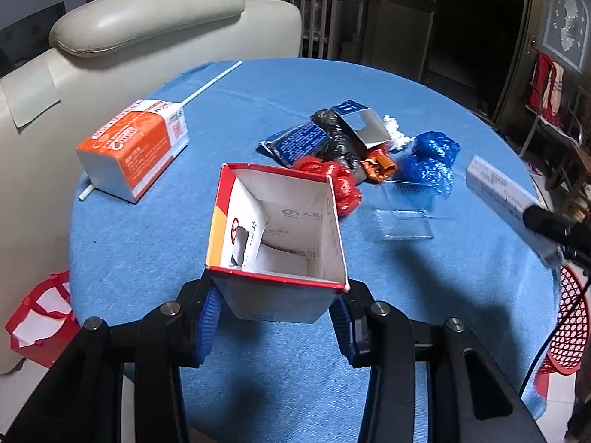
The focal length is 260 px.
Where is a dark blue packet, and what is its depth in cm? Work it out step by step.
Pixel: (302, 142)
Edge pixels: (269, 157), (323, 129)
Size in the image = √((323 - 269)² + (157 - 129)²) = 61 px
True size ≈ 8.1 cm
Distance = focal length · true size / size in the image = 260 · 8.1 / 61 = 34.5 cm
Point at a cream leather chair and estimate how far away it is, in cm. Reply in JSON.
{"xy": [135, 26], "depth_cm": 39.9}
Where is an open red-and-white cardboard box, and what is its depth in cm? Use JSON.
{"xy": [279, 232], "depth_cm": 13.3}
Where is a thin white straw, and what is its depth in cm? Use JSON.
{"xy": [212, 82], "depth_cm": 55.8}
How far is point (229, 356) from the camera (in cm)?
17.2
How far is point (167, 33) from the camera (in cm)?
49.4
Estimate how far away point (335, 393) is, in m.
0.150
